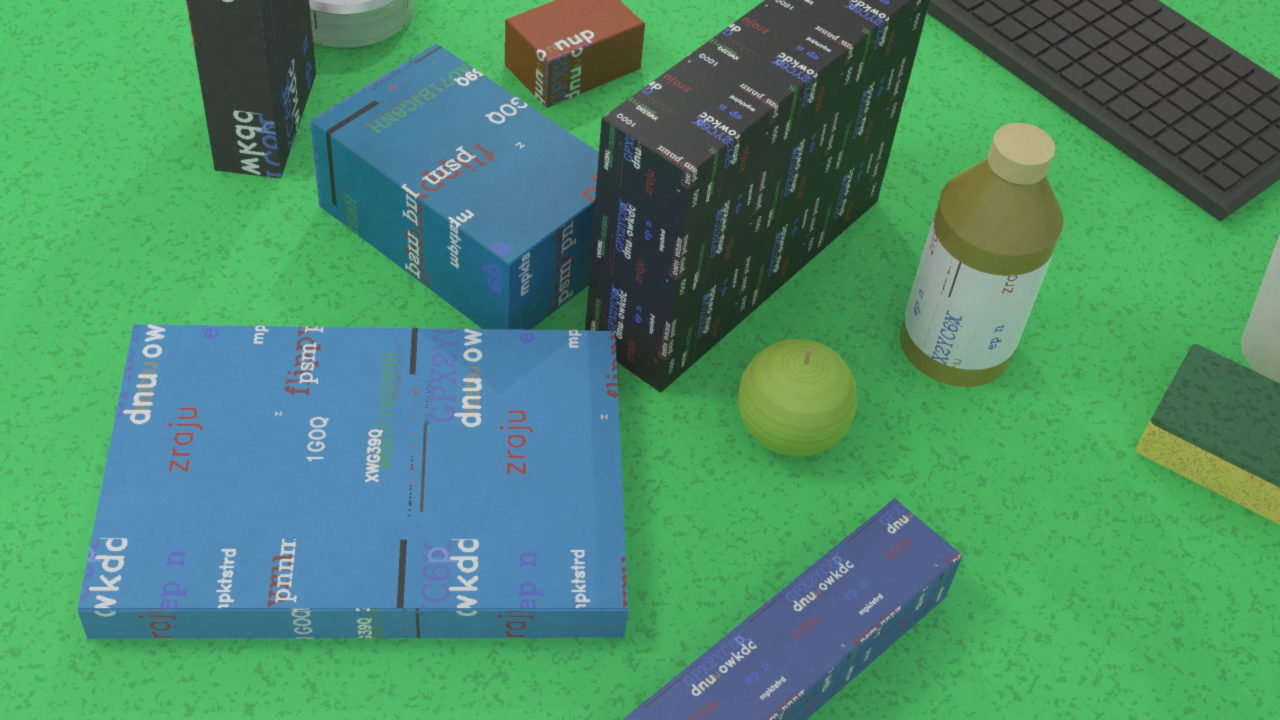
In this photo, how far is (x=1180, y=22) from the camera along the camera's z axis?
1095mm

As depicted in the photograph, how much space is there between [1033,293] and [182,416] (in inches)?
17.19

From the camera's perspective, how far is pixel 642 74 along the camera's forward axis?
1046 mm

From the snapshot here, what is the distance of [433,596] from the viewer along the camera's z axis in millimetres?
761

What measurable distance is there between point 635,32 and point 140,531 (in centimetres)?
44.2

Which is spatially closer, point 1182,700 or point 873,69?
point 1182,700

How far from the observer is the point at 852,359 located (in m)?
0.906

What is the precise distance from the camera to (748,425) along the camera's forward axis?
0.842 m

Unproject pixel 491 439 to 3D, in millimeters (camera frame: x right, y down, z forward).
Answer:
(-74, 40, 821)

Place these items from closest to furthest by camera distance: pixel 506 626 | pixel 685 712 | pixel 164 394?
1. pixel 685 712
2. pixel 506 626
3. pixel 164 394

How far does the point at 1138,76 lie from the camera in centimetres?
105.5

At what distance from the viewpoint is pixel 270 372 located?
2.748ft

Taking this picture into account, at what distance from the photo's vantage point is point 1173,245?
0.983 m

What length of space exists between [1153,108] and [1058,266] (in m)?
0.148

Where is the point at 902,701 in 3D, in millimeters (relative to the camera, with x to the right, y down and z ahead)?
(123, 160, 773)

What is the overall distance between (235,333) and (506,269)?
14.4 centimetres

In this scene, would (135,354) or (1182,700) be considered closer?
(1182,700)
